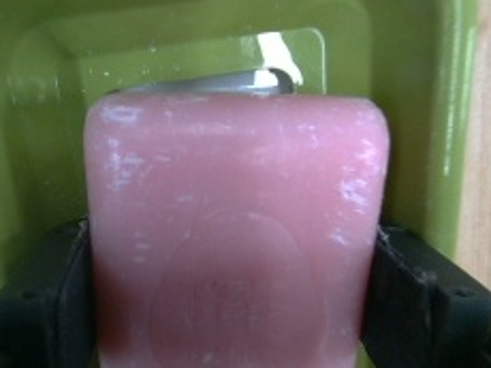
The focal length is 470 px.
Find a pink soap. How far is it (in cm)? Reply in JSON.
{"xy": [233, 178], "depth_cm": 7.3}
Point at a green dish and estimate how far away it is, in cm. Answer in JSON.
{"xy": [24, 48], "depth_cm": 8.8}
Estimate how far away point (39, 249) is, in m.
0.080
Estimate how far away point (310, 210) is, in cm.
7.5
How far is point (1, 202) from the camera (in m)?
0.085
